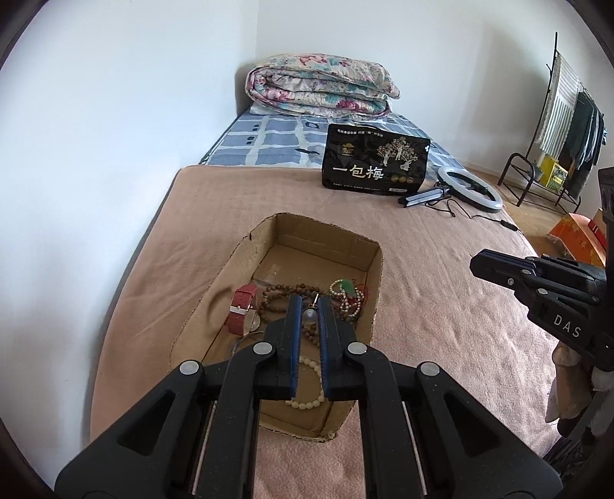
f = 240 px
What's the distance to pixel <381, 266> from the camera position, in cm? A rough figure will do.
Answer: around 28cm
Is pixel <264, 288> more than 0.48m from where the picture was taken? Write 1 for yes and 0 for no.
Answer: 0
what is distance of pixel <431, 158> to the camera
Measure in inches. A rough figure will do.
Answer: around 33in
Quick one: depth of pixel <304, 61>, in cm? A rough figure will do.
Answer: around 83cm
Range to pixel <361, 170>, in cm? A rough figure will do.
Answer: around 48cm
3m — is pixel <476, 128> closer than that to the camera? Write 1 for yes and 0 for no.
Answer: 1
